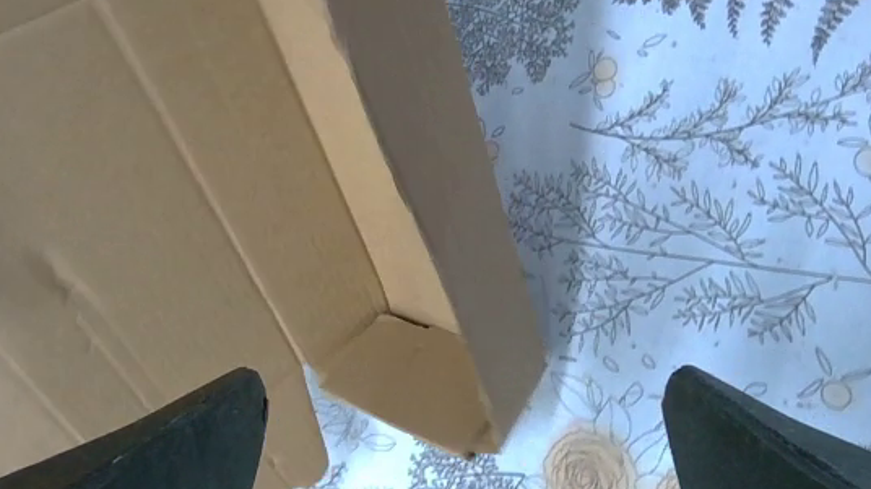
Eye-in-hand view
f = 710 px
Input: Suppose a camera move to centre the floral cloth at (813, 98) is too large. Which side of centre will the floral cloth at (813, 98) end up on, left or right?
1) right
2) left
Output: 2
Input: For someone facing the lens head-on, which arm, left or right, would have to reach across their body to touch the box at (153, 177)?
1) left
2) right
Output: 1
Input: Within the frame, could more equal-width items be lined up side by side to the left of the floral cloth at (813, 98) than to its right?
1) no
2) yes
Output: 2
